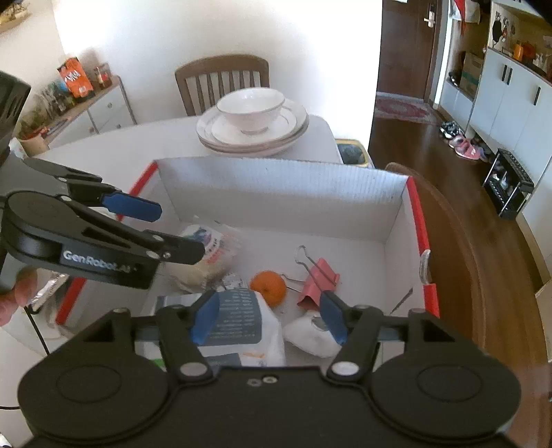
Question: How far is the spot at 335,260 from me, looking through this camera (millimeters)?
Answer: 290

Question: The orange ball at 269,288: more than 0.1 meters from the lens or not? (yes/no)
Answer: yes

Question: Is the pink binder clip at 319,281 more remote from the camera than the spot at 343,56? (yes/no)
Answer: no

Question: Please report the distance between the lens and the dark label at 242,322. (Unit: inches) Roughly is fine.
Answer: 8

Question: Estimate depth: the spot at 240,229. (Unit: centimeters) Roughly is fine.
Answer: 33

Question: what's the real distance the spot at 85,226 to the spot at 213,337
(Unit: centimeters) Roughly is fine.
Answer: 14

